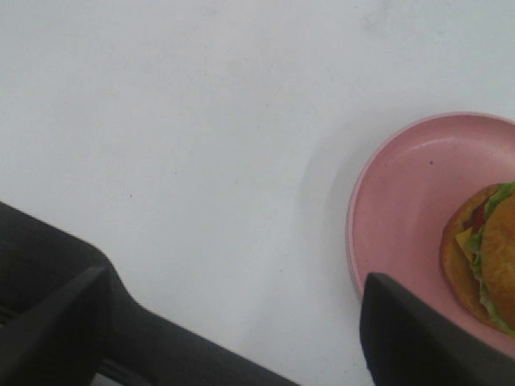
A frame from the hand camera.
### Along the tool's pointing axis, how far past the tip is the round pink plate at x=395, y=196?
20.6 cm or so.

### Estimate the left/right move needed to align the gripper with the burger at x=489, y=260.
Close to 15.2 cm to the right.

### Is the round pink plate at x=395, y=196 to the gripper's left or to its right?
It's right for the round pink plate at x=395, y=196.

### find the forward offset of the burger at x=489, y=260 from the fingertips along the gripper's pointing direction
12.4 cm in the pointing direction.

